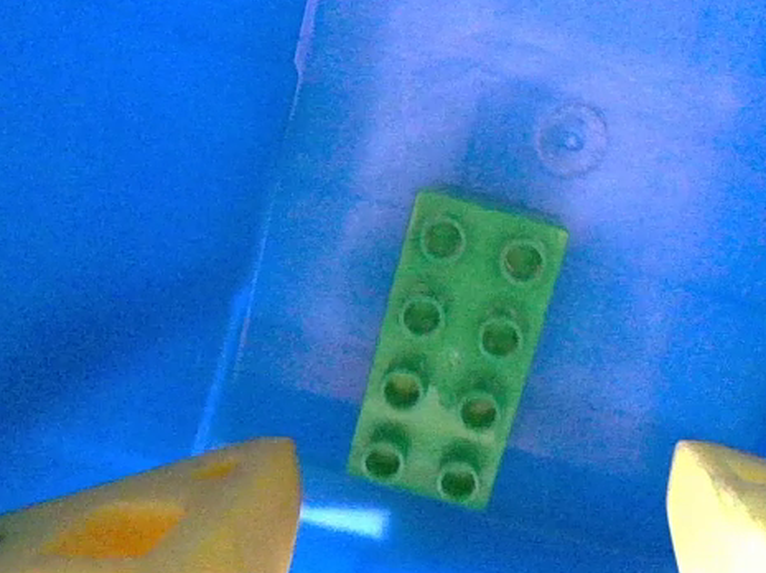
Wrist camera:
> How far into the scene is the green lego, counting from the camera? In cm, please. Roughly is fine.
13cm
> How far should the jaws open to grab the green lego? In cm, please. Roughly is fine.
3cm
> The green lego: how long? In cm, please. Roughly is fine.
6cm
